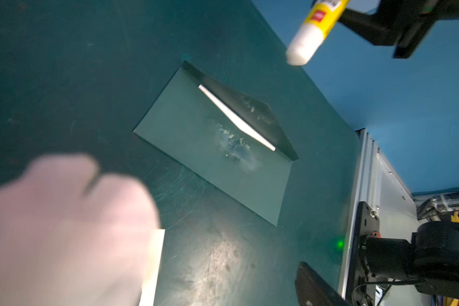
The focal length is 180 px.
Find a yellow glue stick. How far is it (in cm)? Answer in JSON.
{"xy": [330, 4], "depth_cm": 16.1}
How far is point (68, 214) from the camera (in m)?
0.15
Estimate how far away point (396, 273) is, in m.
0.30
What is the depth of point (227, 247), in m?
0.21
